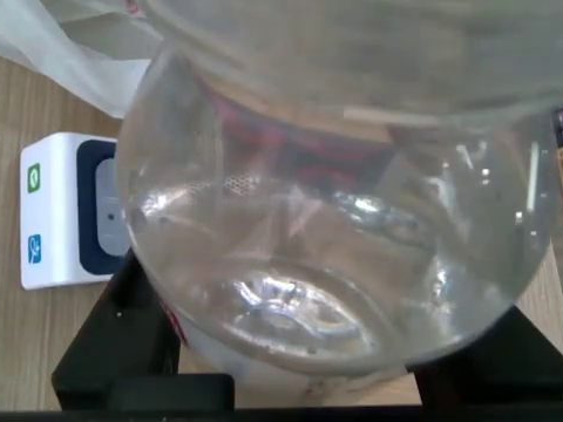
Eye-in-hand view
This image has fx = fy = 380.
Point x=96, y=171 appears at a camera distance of 234 millimetres.
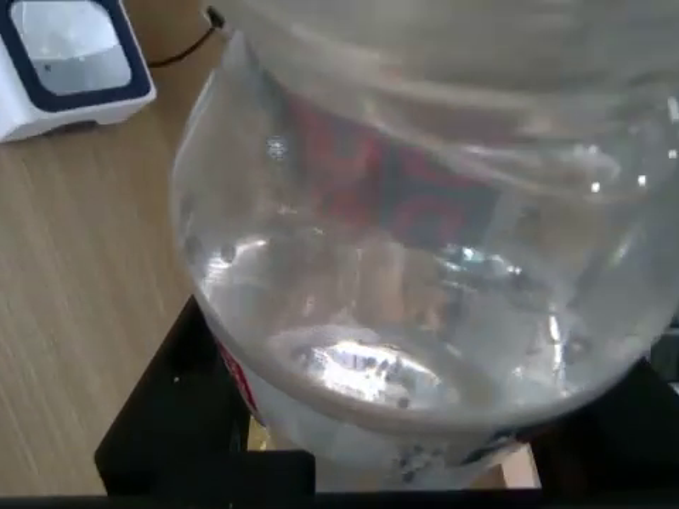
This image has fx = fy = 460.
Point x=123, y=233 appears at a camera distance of 410 millimetres.
